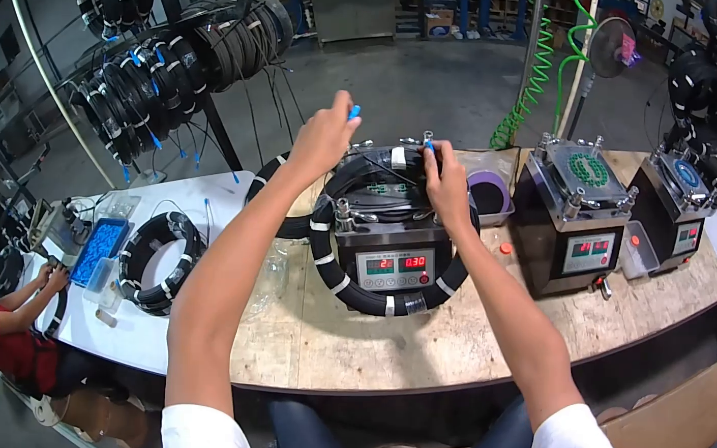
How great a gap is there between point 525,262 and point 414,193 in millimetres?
413

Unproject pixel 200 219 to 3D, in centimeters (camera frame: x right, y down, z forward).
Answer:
(-52.9, -1.5, 95.5)

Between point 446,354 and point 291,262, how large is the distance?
0.45 m

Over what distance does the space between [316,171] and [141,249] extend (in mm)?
810

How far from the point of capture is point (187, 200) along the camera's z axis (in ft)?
3.40

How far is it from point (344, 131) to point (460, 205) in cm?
21.1

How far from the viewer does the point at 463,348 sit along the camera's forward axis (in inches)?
24.66

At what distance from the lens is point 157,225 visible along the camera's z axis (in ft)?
2.75

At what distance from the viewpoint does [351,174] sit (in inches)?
21.06

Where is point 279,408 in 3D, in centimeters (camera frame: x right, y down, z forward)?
(-19.5, 45.6, 65.5)

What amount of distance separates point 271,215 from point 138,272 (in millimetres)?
805

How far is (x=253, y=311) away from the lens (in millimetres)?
720

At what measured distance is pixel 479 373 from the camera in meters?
0.58

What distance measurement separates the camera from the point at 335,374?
2.028ft

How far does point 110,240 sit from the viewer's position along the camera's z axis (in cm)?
96.8

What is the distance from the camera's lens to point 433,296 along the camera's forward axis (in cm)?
57.2

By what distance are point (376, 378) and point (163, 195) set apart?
107.0cm

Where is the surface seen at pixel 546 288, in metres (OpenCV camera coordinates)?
(0.461, 0.158, 0.656)
